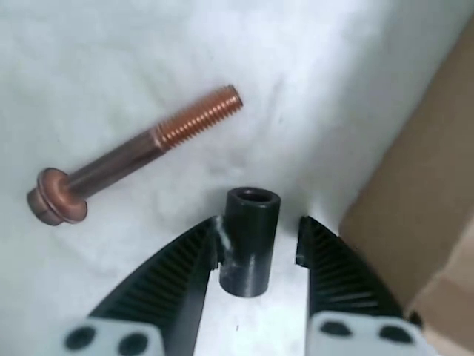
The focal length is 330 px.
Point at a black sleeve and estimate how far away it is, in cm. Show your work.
Position in the image: (251, 240)
Edges: (239, 296), (255, 188)
Span in pixels = √((255 − 239)² + (296 − 188)²) = 109 px
True span ≈ 4.1 cm
Depth = focal length × true span / span in pixels = 330 × 4.1 / 109 = 12.4 cm
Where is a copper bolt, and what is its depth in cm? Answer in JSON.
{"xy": [134, 156], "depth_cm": 12.1}
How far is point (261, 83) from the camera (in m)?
0.12
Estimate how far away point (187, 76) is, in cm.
11.9
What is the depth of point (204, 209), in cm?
13.4
